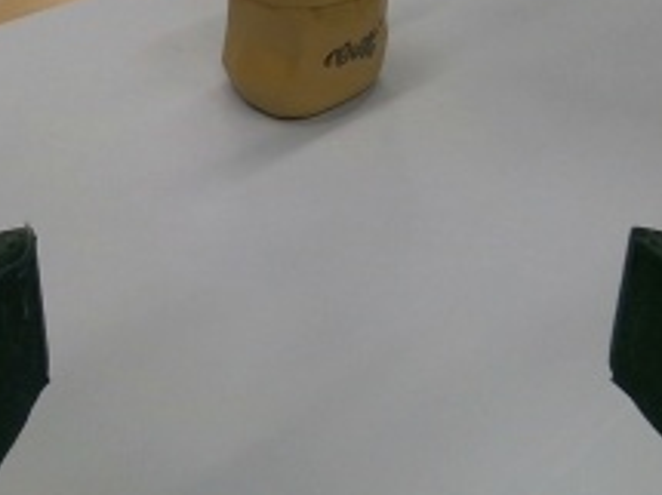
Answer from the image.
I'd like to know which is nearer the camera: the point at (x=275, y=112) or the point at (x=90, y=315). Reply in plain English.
Measured from the camera, the closer of the point at (x=275, y=112) and the point at (x=90, y=315) is the point at (x=90, y=315).

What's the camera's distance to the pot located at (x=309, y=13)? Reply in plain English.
The pot located at (x=309, y=13) is at a depth of 11.6 inches.

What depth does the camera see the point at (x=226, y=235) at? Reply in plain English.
The camera depth at the point at (x=226, y=235) is 10.9 inches.

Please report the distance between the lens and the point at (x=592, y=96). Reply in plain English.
The distance between the camera and the point at (x=592, y=96) comes out to 14.1 inches.

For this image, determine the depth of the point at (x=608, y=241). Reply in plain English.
The range from the camera to the point at (x=608, y=241) is 11.2 inches.

